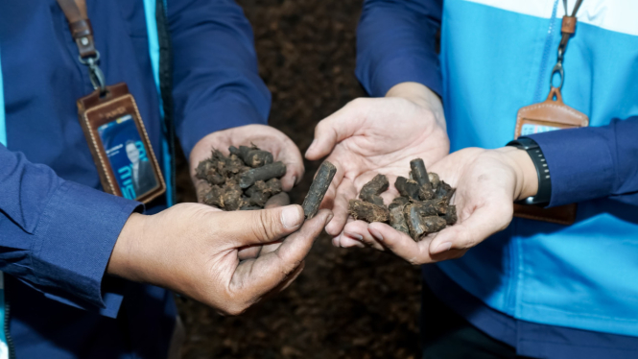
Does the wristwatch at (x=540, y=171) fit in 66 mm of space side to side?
Yep.
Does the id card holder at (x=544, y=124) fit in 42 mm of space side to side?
Nope.
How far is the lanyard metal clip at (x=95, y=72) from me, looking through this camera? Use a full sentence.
The distance from the camera to the lanyard metal clip at (x=95, y=72) is 573 mm.
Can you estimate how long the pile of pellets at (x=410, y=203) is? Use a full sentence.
The object referred to as the pile of pellets at (x=410, y=203) is roughly 98 mm long.
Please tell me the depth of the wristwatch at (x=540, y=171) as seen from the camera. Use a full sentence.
The camera is separated from the wristwatch at (x=540, y=171) by 550 mm.
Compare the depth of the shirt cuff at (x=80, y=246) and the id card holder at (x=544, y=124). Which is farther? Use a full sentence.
Of the shirt cuff at (x=80, y=246) and the id card holder at (x=544, y=124), the camera is farther from the id card holder.
